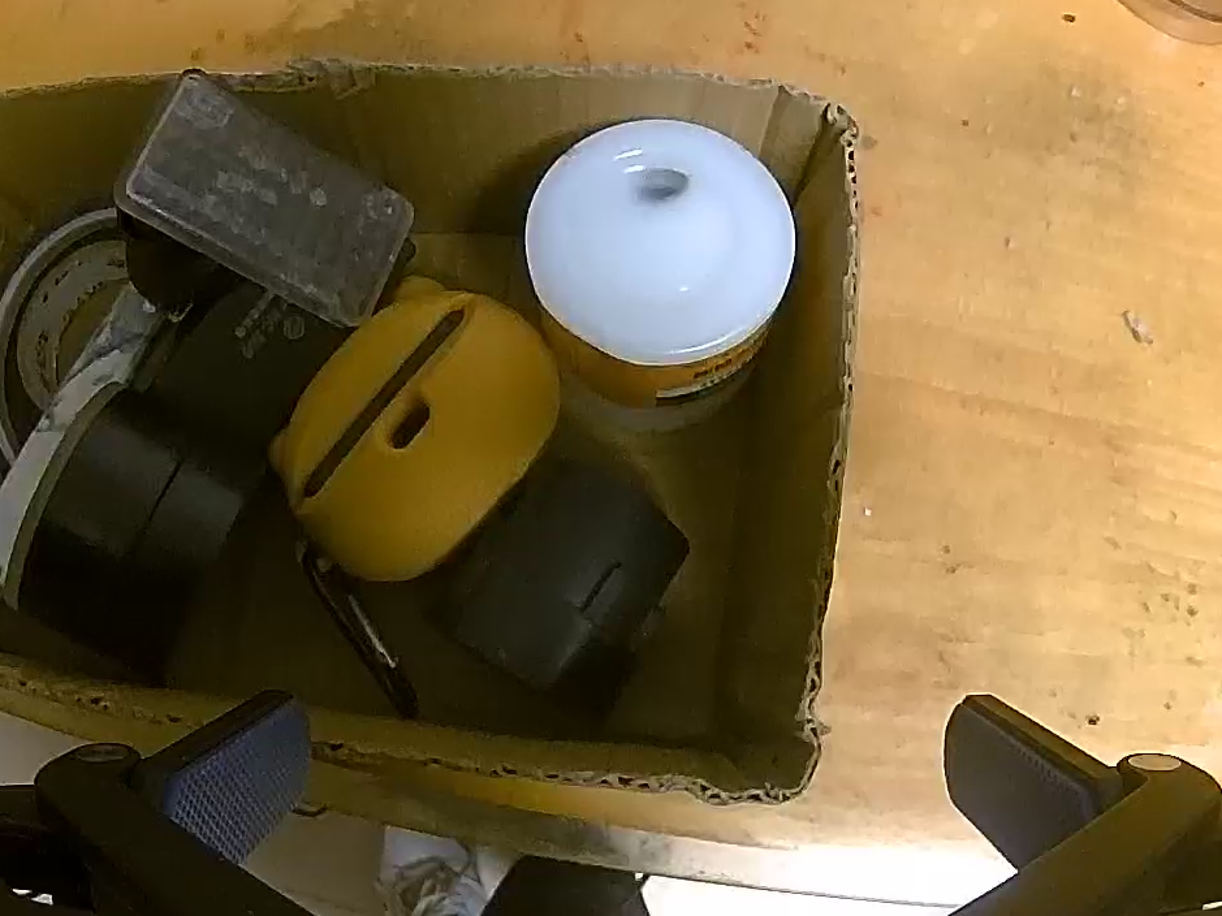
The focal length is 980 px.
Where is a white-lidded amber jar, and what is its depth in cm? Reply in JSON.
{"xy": [657, 254], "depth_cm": 19.2}
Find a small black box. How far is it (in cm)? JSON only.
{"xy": [565, 578], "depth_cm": 19.9}
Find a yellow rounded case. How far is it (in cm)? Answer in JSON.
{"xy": [414, 435], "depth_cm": 21.2}
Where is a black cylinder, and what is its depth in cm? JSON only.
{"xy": [134, 511], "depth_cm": 18.9}
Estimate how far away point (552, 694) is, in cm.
19.4
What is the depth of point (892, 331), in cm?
25.9
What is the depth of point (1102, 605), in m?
0.242
